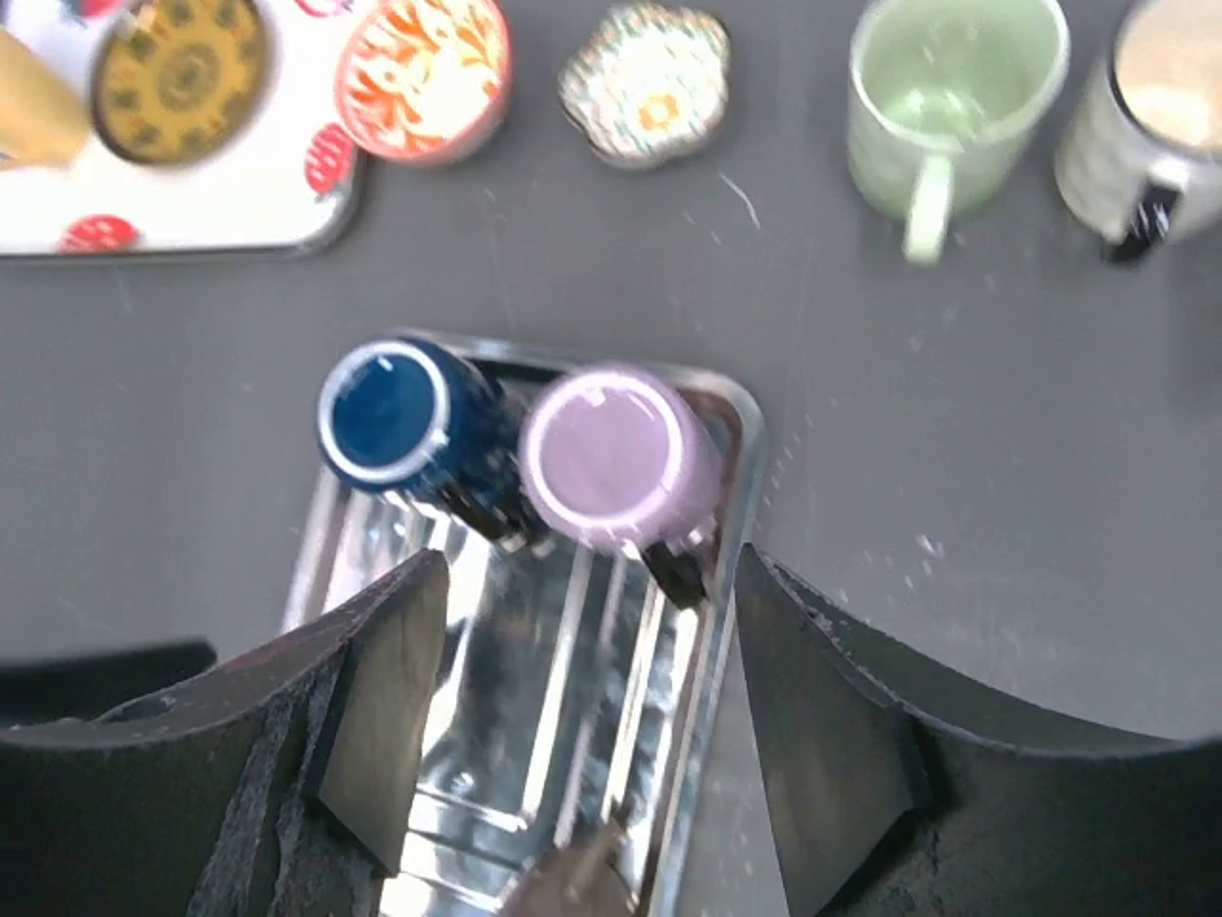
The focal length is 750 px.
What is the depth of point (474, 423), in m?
0.378
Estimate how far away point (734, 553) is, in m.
0.392
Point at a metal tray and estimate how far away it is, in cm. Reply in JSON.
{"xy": [575, 702], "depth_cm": 40.9}
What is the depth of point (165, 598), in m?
0.485
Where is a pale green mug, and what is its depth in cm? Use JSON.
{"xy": [957, 77], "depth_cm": 37.5}
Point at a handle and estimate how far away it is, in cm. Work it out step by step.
Pixel: (936, 182)
Endpoints: (921, 262), (937, 158)
Size in pixels = √((937 - 921)² + (262 - 158)²) = 105 px
Physical size ≈ 4.5 cm
Distance from the camera = focal length · physical size / size in pixels = 750 · 4.5 / 105 = 32.1 cm
